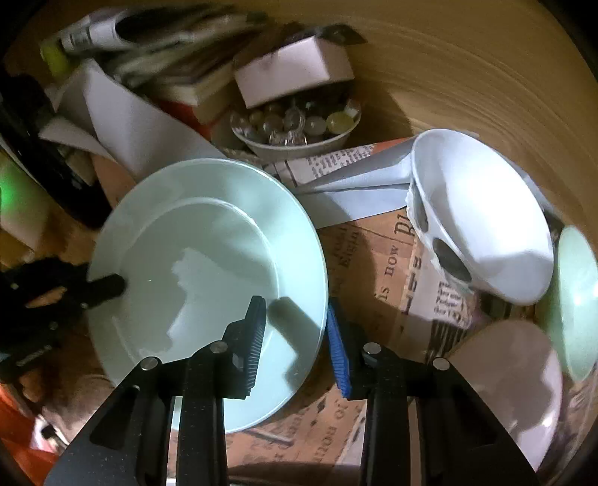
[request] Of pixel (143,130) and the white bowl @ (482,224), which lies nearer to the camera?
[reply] Pixel (143,130).
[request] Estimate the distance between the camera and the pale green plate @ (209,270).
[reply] 13.4 cm.
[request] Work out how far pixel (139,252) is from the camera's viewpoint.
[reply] 13.5 cm.
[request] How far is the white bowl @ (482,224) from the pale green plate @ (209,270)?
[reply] 21.3 cm.
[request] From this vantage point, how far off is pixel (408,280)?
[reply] 13.8 cm.
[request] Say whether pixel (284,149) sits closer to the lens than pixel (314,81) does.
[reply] No.
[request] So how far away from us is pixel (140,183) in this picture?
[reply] 12.6 cm.
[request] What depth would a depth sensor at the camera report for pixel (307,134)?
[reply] 14.2 cm.
